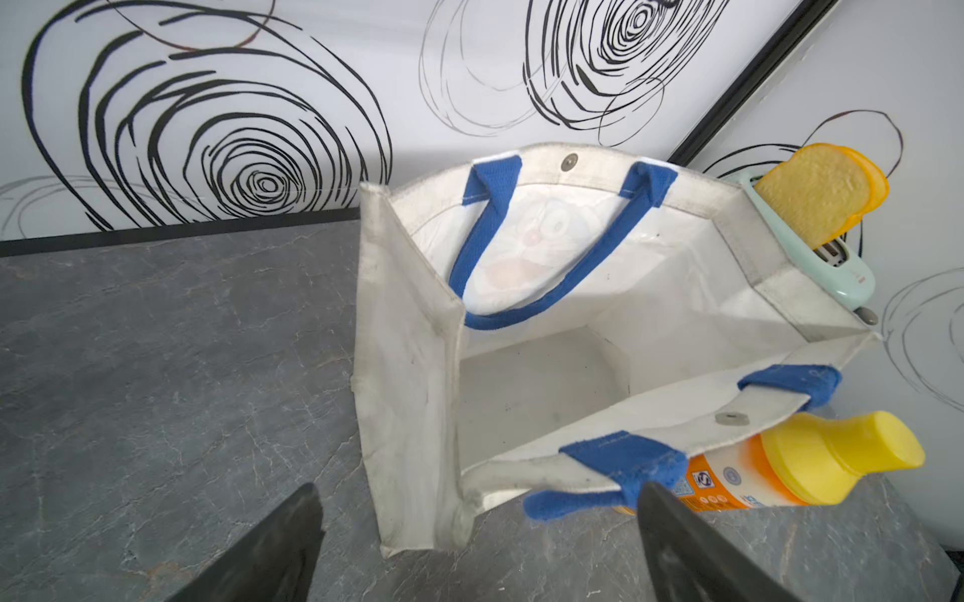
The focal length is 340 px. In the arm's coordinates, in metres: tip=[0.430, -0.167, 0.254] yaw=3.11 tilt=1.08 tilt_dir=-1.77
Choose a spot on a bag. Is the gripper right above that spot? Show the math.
Bag: pixel (580, 285)
Spot straight below the gripper: (395, 526)
Gap right in the image: about 0.159 m
Gap up in the image: about 0.206 m
Image right, in the arm's axes = (cos(yaw), sin(yaw)) = (cos(3.11), sin(3.11)) = (-1.000, 0.032)
Image up, in the arm's axes = (-sin(yaw), cos(yaw)) = (-0.032, -1.000)
Move = gap right * image right + gap up * image up = 0.159 * (-1.000, 0.032) + 0.206 * (-0.032, -1.000) = (-0.166, -0.201) m
Goal = tip + move = (0.430, -0.167) + (-0.166, -0.201) = (0.264, -0.368) m
Distance to move = sqrt((-0.166)^2 + (-0.201)^2) = 0.261 m
Lined up (within 0.02 m)? 0.261 >= 0.02, so no
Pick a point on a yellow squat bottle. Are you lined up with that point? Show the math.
Yellow squat bottle: pixel (801, 465)
Spot straight below the gripper: (395, 526)
Gap right in the image: about 0.220 m
Gap up in the image: about 0.027 m
Image right, in the arm's axes = (cos(yaw), sin(yaw)) = (cos(3.11), sin(3.11)) = (-1.000, 0.032)
Image up, in the arm's axes = (-sin(yaw), cos(yaw)) = (-0.032, -1.000)
Move = gap right * image right + gap up * image up = 0.220 * (-1.000, 0.032) + 0.027 * (-0.032, -1.000) = (-0.221, -0.020) m
Goal = tip + move = (0.430, -0.167) + (-0.221, -0.020) = (0.209, -0.187) m
Distance to move = sqrt((-0.221)^2 + (-0.020)^2) = 0.222 m
Lined up (within 0.02 m)? 0.222 >= 0.02, so no
